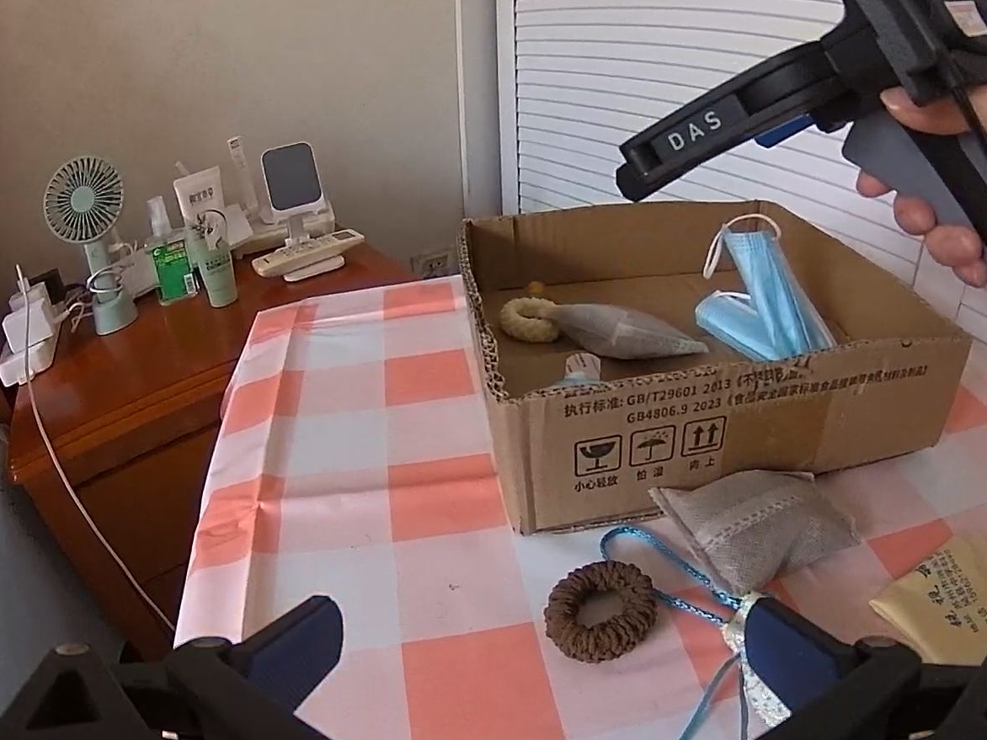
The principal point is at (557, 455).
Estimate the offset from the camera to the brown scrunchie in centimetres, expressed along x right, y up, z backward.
(2.1, -7.1, -23.0)
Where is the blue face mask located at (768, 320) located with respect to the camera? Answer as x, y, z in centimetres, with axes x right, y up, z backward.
(12.9, 7.7, -33.8)
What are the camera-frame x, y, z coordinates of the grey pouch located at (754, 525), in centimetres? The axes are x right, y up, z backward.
(9.0, -3.0, -25.6)
